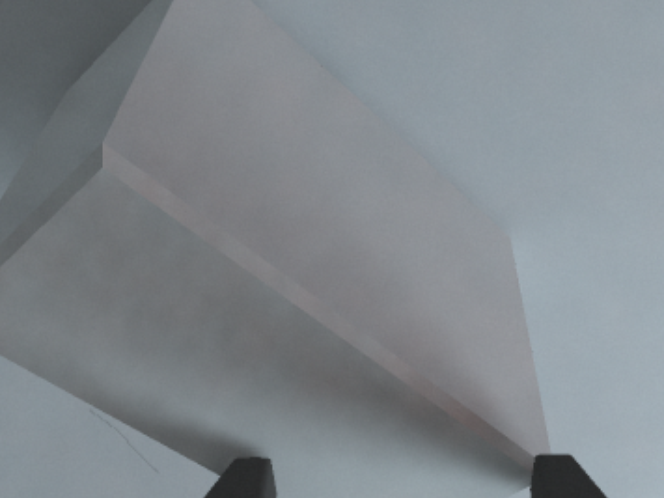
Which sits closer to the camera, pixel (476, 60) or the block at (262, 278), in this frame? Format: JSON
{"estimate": "block at (262, 278)"}

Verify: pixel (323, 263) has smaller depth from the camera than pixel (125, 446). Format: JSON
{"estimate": true}

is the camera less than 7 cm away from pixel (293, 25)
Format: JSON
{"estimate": false}

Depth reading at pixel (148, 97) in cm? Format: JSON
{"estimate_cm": 9}

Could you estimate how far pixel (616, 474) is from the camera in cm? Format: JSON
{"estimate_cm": 20}

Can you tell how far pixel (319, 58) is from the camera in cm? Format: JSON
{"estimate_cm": 13}

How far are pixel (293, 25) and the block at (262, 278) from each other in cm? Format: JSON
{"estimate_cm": 5}

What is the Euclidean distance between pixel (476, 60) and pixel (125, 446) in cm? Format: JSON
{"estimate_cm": 13}

